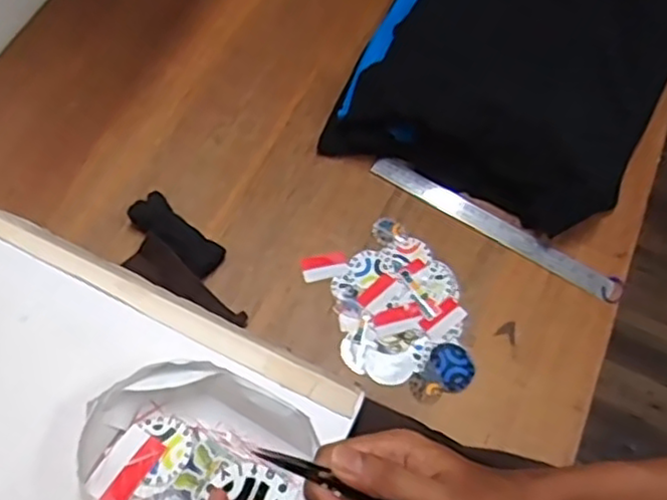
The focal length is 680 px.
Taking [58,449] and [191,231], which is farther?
[191,231]

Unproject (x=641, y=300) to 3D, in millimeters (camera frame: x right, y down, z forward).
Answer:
(757, 125, 1720)

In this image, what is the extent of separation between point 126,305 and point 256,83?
434 mm

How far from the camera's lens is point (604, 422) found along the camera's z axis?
1.56 m

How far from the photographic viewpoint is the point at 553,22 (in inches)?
42.89

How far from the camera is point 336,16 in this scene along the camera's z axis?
1.01 meters

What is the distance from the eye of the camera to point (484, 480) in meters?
0.40

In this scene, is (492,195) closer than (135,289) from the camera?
No

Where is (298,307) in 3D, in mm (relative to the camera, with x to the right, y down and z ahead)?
(-42, 69, 813)

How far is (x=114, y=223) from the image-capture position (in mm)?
846

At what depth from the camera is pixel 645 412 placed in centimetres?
159.0

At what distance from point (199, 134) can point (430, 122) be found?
30.5cm

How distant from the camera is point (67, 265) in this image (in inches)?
24.74

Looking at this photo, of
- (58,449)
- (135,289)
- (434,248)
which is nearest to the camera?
(58,449)

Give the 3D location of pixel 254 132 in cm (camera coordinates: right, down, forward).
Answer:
(-10.4, -15.6, 89.9)

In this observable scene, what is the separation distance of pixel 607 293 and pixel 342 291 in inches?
12.65

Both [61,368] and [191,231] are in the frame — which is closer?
[61,368]

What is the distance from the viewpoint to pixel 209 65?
0.95 m

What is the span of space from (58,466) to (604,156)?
2.437 ft

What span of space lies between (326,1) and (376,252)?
1.383 ft

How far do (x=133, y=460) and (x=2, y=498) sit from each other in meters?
0.11

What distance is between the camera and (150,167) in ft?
2.88

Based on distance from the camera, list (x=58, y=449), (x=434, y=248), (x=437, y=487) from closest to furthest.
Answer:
(x=437, y=487) → (x=58, y=449) → (x=434, y=248)
